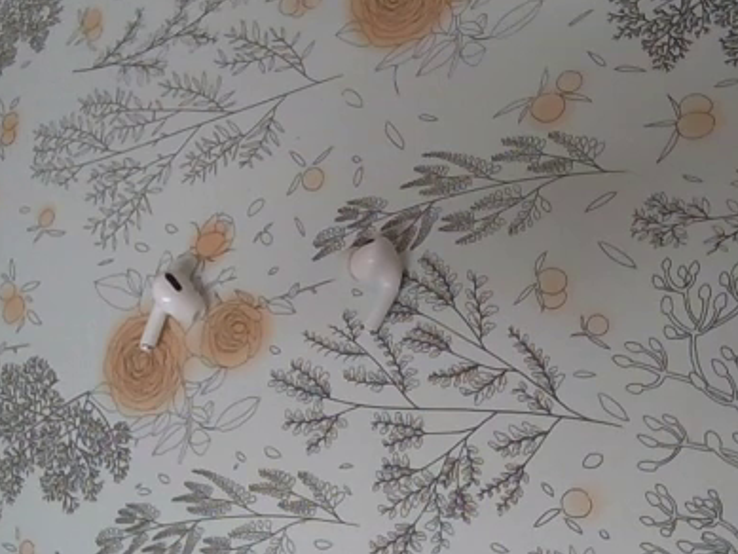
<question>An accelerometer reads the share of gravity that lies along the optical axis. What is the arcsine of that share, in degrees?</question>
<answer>63</answer>
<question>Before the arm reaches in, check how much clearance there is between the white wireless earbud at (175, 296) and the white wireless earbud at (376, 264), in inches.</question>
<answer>2.6</answer>
